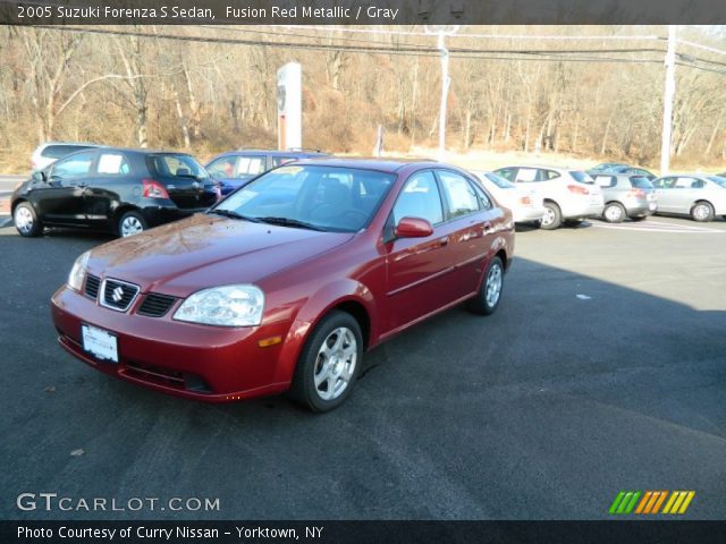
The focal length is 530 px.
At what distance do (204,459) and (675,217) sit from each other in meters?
21.0

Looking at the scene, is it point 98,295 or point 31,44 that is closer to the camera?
point 98,295

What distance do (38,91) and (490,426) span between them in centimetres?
3587

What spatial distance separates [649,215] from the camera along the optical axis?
19031 millimetres

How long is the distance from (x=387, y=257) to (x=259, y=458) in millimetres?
1678

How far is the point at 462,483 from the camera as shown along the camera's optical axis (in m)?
2.87

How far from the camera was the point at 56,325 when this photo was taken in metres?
3.62

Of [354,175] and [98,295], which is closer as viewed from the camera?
[98,295]

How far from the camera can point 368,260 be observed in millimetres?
3748

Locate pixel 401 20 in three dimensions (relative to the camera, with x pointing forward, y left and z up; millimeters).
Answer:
(29531, -2119, 14009)

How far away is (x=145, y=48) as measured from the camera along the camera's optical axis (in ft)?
105

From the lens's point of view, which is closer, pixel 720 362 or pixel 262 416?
pixel 262 416

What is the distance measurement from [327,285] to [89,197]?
6.96m

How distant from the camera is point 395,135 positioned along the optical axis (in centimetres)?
5159

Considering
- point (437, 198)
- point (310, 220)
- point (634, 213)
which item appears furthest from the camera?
point (634, 213)

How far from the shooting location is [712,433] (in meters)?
3.54

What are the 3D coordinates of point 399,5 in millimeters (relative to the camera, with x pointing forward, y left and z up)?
(26359, -1835, 13295)

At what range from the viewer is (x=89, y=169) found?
8812 millimetres

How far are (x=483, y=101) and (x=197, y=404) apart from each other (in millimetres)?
59982

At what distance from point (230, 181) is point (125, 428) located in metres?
8.73

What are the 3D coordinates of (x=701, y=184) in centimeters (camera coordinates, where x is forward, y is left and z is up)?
(1794, -1147, 298)

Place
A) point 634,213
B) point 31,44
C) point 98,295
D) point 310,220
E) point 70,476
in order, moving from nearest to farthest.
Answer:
point 70,476, point 98,295, point 310,220, point 634,213, point 31,44

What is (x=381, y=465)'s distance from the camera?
3004 millimetres
